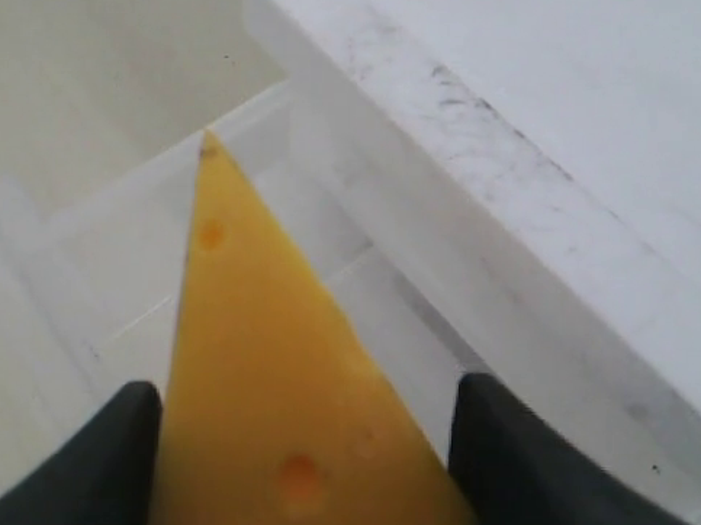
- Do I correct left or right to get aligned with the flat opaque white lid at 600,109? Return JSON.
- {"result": "right"}
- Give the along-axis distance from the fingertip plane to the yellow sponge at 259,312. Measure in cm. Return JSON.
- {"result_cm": 0.6}
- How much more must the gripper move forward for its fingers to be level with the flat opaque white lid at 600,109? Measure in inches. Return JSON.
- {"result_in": 2.1}
